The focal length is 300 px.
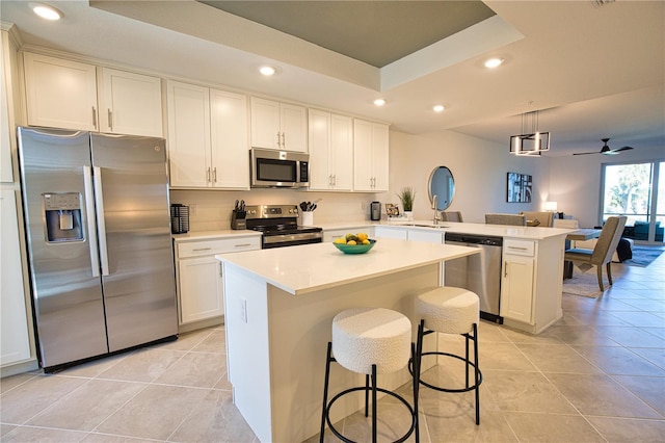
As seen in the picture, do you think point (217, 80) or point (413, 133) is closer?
point (217, 80)

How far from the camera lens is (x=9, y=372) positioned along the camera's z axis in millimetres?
2180

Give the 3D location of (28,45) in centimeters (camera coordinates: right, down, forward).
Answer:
(-226, -131, 225)

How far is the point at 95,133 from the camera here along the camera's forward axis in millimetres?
2260

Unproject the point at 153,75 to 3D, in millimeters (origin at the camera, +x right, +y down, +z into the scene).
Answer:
(-1630, -1327, 2748)

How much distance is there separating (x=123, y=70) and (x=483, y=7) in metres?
2.95

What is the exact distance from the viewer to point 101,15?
1944mm

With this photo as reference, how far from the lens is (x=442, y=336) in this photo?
279 centimetres

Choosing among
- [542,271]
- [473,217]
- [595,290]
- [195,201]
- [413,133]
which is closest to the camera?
[542,271]

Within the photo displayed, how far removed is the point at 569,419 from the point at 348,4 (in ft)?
9.91

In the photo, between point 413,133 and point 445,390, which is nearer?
point 445,390

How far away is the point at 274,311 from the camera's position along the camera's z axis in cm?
143

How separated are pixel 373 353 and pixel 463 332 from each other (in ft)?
2.23

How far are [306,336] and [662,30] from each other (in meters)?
3.08

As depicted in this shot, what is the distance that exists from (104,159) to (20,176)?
0.51 metres

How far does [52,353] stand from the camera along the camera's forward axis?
7.20 ft

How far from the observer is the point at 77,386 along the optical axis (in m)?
2.06

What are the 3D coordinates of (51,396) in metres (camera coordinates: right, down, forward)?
(-1.82, 1.13, 1.96)

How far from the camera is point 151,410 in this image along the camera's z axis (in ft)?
5.99

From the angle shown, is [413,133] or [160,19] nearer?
[160,19]

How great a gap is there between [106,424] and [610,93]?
5174mm

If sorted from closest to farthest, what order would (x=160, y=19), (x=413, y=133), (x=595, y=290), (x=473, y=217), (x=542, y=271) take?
1. (x=160, y=19)
2. (x=542, y=271)
3. (x=595, y=290)
4. (x=413, y=133)
5. (x=473, y=217)

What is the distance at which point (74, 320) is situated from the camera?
2.24 m
